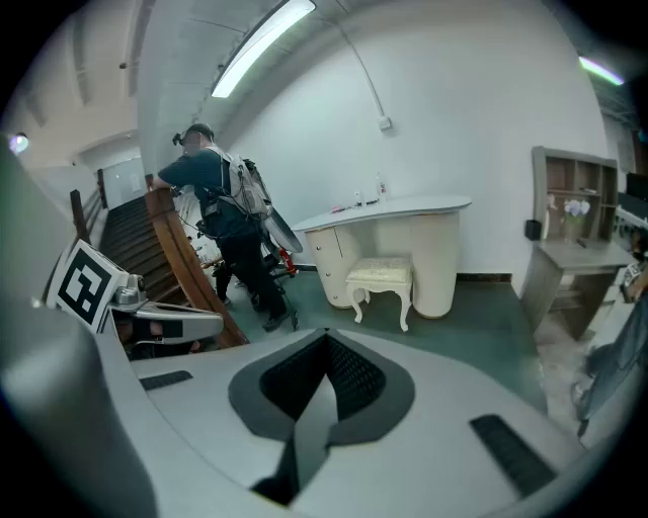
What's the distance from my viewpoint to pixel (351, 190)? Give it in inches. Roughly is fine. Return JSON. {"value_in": 48}
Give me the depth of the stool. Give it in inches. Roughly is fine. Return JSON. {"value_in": 31}
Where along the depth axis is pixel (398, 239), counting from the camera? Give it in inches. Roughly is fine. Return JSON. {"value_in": 47}
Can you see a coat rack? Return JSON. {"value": false}
